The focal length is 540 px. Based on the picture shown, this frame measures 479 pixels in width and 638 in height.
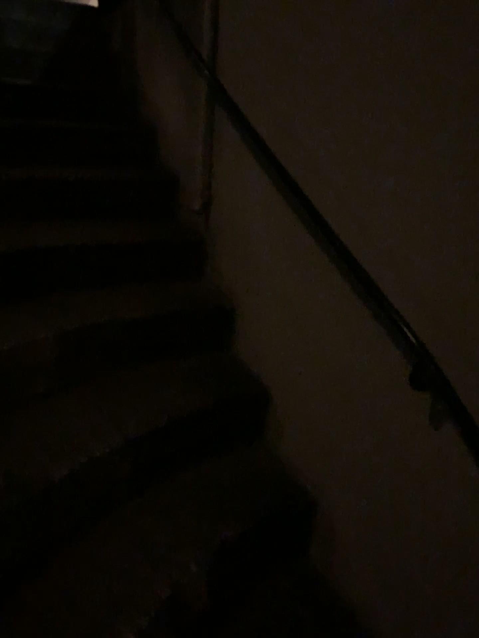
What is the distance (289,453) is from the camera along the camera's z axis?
159cm

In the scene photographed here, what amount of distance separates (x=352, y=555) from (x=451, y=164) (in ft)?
3.16

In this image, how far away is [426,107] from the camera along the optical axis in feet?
3.33

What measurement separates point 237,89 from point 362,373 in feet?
3.42

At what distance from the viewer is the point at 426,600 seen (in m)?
1.12

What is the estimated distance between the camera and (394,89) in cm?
109

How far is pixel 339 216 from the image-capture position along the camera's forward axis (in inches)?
51.2

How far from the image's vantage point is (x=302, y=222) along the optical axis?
1412 mm

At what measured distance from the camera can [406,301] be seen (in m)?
1.10

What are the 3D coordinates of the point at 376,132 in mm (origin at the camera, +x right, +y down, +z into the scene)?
(295, -385, 1151)

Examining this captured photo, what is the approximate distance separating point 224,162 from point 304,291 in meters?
0.70

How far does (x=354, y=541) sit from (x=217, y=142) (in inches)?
55.2

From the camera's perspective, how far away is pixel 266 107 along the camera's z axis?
5.21 ft

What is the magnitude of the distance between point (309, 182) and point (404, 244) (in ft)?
1.33

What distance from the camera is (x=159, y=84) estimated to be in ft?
7.97

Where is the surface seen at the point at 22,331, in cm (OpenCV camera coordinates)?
(-61, 6, 153)

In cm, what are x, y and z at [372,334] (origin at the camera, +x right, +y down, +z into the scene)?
(30, 5, 123)

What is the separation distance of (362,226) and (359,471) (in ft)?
1.91
